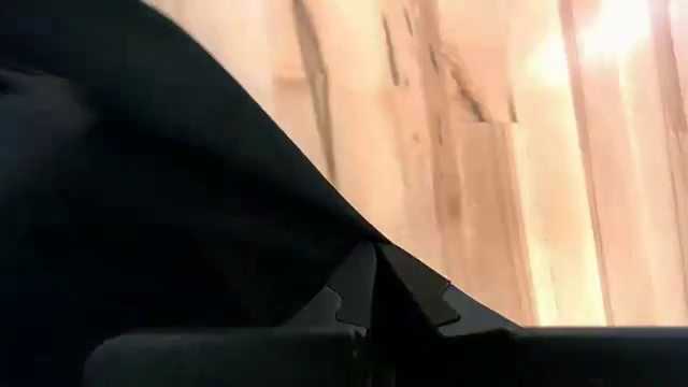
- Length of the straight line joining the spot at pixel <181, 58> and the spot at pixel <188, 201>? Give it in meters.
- approx 0.052 m
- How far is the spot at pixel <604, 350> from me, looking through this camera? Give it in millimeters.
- Maybe 35 mm.
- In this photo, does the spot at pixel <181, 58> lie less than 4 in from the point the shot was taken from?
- No.
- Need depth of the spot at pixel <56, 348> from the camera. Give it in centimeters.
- Roughly 11.1 cm.
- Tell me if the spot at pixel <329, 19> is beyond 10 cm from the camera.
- Yes.
